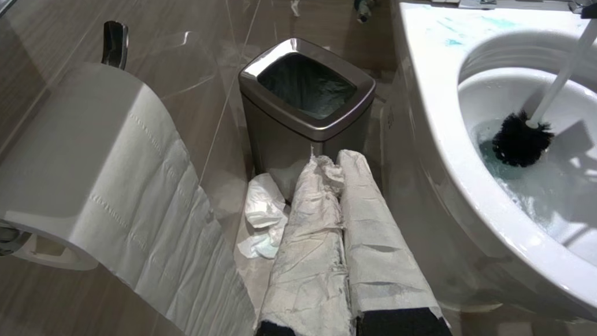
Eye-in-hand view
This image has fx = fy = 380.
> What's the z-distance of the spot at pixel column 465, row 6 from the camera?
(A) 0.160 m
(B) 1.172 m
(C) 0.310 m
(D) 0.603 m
(D) 0.603 m
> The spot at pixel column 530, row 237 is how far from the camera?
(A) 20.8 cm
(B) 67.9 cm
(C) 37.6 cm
(C) 37.6 cm
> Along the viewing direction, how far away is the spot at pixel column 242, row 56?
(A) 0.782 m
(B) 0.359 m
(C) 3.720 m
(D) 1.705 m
(A) 0.782 m
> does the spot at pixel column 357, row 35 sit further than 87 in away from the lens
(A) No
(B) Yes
(A) No
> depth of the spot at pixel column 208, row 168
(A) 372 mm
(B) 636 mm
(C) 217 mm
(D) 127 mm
(B) 636 mm
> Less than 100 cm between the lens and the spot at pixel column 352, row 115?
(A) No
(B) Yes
(B) Yes
